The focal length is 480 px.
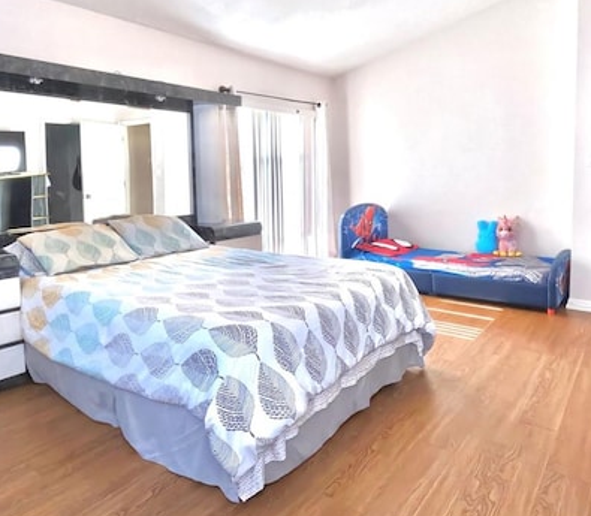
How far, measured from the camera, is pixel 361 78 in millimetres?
5627

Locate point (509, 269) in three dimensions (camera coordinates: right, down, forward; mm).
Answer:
(1812, 81, 4215)

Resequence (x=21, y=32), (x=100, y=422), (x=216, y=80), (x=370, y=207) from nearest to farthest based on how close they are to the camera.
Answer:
1. (x=100, y=422)
2. (x=21, y=32)
3. (x=216, y=80)
4. (x=370, y=207)

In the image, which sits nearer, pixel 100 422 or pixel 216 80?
pixel 100 422

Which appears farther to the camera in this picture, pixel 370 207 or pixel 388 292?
pixel 370 207

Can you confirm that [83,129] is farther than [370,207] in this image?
No

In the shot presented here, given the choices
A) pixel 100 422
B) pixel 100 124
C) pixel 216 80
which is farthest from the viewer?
pixel 216 80

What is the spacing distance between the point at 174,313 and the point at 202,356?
285mm

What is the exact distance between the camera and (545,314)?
13.2 ft

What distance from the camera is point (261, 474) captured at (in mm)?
1776

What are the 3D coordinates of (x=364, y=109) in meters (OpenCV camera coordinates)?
(0.82, -1.80, 5.68)

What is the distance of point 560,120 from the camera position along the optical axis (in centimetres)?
453

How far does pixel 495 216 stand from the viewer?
5046 millimetres

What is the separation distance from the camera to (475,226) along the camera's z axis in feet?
17.1

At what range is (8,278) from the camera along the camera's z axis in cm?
264

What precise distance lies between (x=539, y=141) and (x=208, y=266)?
3561 millimetres

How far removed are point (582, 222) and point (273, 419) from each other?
3.38m

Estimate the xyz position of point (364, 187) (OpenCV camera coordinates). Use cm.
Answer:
(84, -88, 589)

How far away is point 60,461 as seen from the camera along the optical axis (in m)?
2.10

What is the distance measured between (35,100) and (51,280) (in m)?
1.33

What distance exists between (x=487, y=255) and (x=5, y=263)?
4.14 m

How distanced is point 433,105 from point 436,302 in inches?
88.1

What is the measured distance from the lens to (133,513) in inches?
70.7
